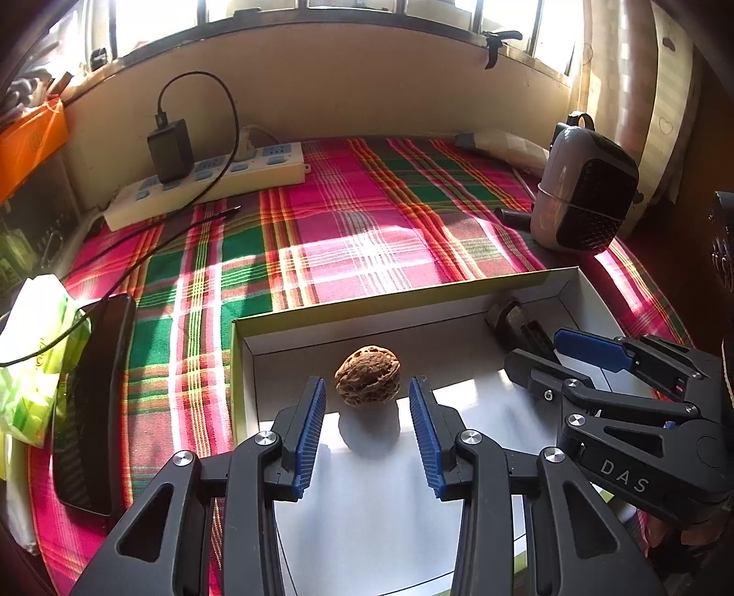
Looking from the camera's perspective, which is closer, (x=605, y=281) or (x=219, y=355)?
(x=219, y=355)

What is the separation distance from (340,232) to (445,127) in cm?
34.7

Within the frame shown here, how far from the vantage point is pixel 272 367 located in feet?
0.492

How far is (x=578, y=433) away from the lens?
0.068m

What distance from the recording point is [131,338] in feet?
0.494

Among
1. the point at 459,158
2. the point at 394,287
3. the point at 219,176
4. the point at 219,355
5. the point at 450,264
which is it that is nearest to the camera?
the point at 219,355

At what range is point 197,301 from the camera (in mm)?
176

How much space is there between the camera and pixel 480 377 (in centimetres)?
15.5

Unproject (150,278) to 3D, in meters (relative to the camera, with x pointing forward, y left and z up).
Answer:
(0.186, 0.182, 0.028)

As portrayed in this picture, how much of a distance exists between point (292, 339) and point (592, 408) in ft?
0.493

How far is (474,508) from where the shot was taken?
5.1 cm

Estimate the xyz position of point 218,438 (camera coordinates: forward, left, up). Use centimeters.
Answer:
(12.4, 7.8, -6.7)

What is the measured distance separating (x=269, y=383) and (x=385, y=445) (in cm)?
6.9

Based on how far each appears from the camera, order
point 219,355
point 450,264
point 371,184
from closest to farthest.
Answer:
point 219,355, point 450,264, point 371,184

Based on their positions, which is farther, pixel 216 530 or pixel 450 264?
pixel 450 264

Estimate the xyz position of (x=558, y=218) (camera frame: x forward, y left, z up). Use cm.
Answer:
(20.5, -17.5, 8.5)

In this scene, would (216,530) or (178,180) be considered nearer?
(216,530)

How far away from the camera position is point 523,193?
321 millimetres

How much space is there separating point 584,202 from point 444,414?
234mm

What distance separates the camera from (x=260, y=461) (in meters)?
0.067

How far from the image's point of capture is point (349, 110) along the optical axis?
1.138 feet

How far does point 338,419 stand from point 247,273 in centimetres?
12.5

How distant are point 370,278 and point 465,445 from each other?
14.2 cm
